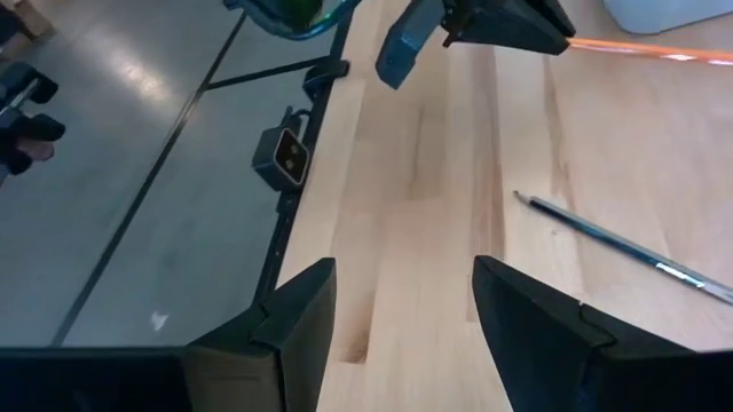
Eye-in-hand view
Prompt: How far in front of the end effector tip, along its axis, is the dark pen at <665, 264>, in cm?
Response: 10 cm.

Prompt: Work out how far left or right the dark pen at <665, 264> is from the claw. Use cm.
Response: Right 17 cm.

